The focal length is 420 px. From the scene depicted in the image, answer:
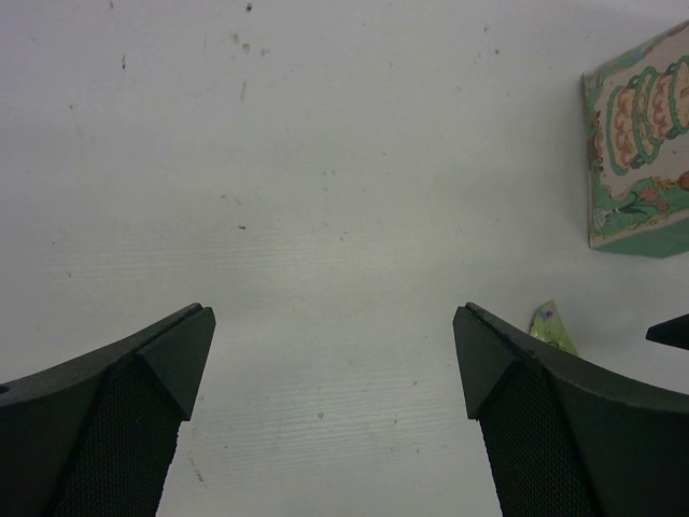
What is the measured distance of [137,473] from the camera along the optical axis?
9.6 centimetres

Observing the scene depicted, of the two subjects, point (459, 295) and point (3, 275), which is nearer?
point (3, 275)

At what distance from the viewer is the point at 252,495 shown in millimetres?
311

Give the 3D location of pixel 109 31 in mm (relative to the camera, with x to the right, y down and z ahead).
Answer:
(-189, -179, 323)

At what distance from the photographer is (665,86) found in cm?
37.0

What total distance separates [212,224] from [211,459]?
0.18 meters

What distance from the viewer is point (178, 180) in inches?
12.80

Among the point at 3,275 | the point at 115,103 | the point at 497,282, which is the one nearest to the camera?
the point at 3,275

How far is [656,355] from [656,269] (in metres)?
0.10

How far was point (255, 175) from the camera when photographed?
0.34 metres

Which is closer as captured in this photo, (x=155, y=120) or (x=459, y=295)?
(x=155, y=120)

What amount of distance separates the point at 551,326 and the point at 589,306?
0.195ft

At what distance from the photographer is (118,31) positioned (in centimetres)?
32.6

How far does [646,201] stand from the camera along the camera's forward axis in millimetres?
380

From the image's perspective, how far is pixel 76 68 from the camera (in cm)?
31.3

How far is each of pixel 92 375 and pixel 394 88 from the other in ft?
1.25

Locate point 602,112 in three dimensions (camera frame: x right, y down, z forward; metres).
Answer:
(0.264, -0.157, 0.437)

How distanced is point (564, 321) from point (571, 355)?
1.210 feet

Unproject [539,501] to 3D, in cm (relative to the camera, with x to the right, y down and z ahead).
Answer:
(4.0, 5.0, 8.7)

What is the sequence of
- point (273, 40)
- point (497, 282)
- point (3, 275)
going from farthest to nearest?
point (497, 282) → point (273, 40) → point (3, 275)

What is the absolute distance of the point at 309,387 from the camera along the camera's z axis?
33.5 centimetres

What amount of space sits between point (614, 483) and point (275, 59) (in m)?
0.38

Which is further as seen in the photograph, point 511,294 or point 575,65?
point 575,65
